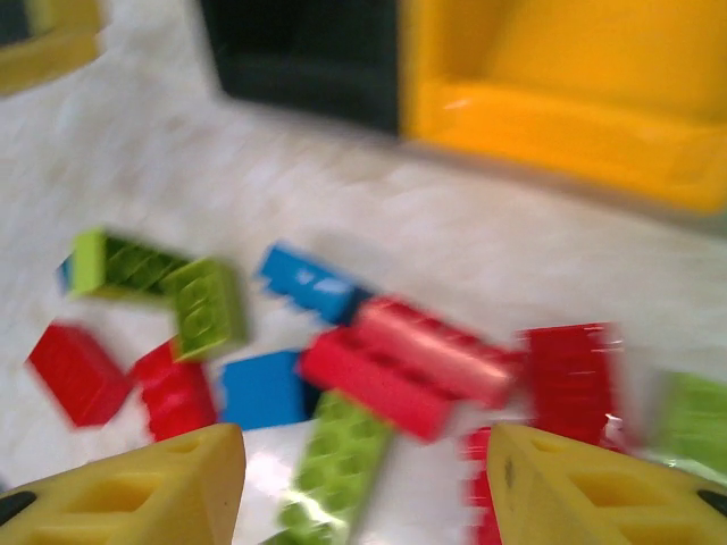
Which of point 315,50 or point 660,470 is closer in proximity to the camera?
point 660,470

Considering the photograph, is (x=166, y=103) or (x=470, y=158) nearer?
(x=470, y=158)

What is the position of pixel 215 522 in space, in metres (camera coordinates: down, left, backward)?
(0.042, 0.026, -0.076)

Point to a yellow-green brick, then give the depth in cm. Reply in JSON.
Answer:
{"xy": [341, 466], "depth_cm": 18.8}

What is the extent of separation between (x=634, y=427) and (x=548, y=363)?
0.045 metres

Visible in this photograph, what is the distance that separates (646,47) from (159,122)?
0.287 meters

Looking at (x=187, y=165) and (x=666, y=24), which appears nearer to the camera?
(x=666, y=24)

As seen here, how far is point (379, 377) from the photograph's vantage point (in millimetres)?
178

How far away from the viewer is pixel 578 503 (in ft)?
0.198

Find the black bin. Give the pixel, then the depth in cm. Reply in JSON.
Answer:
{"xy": [307, 51], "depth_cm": 26.5}

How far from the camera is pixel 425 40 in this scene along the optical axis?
6.50 inches

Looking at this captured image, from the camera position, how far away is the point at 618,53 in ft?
0.643

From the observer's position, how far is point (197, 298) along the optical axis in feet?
0.769

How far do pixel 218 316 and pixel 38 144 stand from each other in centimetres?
25.9

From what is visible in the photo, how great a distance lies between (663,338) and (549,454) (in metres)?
0.129

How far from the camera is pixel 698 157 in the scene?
0.143 m

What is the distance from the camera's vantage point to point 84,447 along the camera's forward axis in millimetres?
269

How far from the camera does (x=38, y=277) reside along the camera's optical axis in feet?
1.045

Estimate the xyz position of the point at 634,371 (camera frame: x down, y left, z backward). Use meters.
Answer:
(0.037, -0.106, -0.173)
